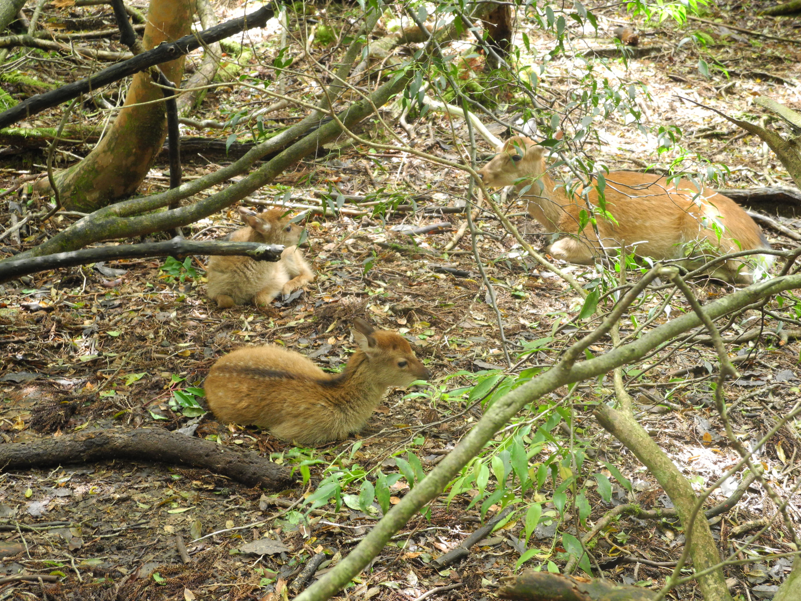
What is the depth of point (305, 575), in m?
3.56
